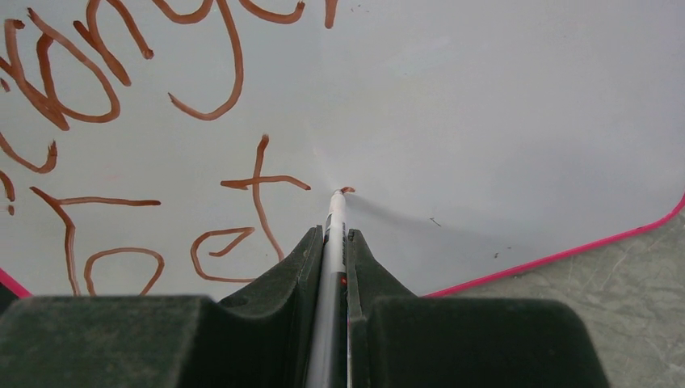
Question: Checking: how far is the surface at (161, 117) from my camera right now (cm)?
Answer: approximately 15.6 centimetres

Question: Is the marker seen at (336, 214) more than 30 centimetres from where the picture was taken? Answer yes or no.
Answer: no

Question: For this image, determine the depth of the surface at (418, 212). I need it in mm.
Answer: approximately 208 millimetres

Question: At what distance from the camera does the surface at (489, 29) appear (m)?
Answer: approximately 0.158 metres

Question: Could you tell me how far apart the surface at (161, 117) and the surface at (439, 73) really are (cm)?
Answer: approximately 12.9 centimetres

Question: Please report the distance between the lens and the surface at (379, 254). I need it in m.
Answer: approximately 0.220 metres

